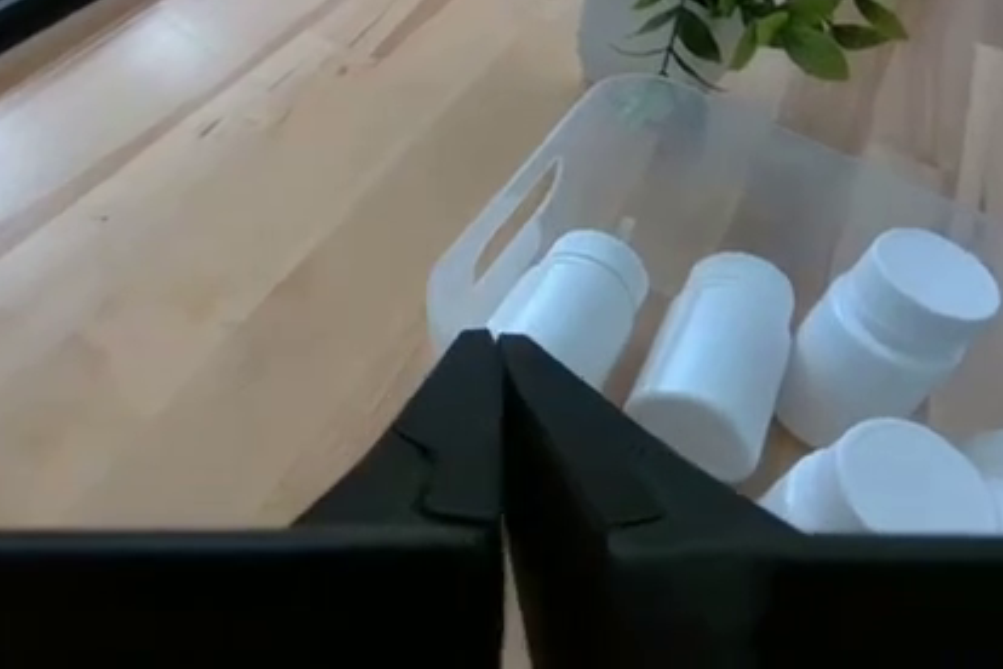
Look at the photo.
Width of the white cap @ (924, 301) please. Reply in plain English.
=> That'd be about 36 mm.
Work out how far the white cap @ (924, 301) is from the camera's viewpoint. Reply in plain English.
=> I'd estimate 219 mm.
